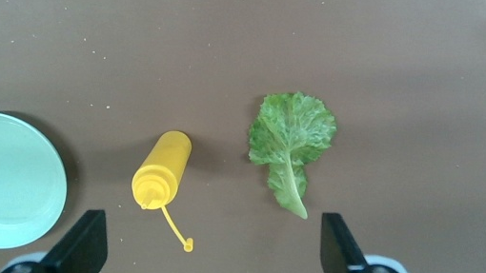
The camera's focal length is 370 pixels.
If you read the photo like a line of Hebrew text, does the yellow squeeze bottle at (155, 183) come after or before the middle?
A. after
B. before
A
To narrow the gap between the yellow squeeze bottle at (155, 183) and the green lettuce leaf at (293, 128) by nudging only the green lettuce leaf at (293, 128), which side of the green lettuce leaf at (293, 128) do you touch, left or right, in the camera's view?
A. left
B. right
B
